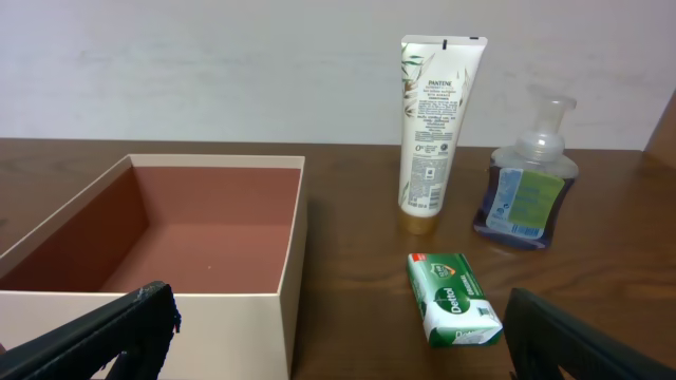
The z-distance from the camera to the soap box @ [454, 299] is 28 cm.
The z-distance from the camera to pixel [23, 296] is 19 cm.
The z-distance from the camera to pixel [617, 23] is 52 cm.
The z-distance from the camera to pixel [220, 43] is 54 cm.
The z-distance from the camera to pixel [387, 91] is 58 cm.
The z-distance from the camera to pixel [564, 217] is 43 cm.
